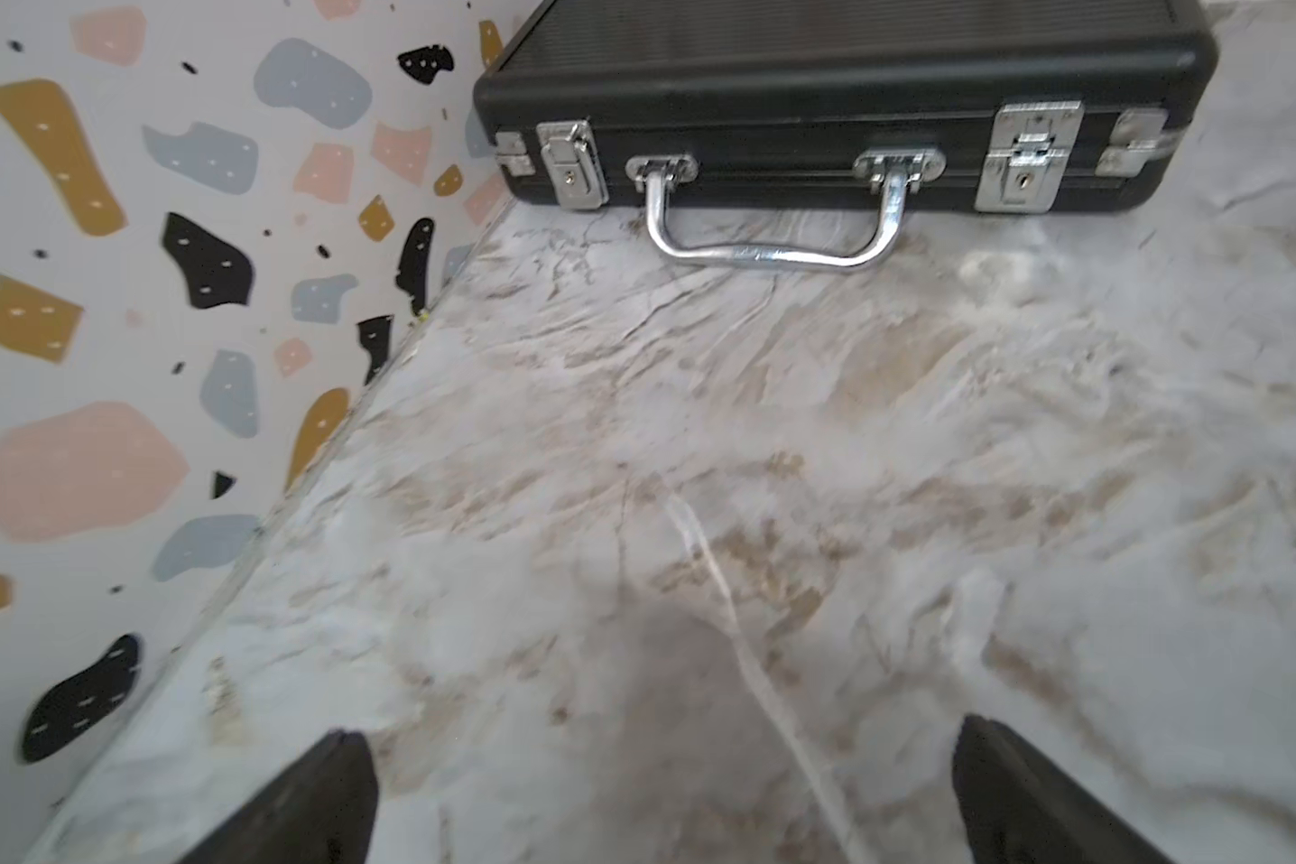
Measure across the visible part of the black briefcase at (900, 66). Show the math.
Actual size ~ 28.6 cm
Opposite edges: (487, 136), (1204, 15)
Apparent size = sqrt((1204 - 487)**2 + (136 - 15)**2) = 727 px
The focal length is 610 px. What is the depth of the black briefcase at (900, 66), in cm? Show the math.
Depth = focal length * actual size / apparent size = 610 * 28.6 / 727 = 24.0 cm
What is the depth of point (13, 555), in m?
0.226
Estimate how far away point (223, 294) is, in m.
0.278
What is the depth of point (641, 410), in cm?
23.7
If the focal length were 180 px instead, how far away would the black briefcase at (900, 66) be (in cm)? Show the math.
Depth = focal length * actual size / apparent size = 180 * 28.6 / 727 = 7.1 cm
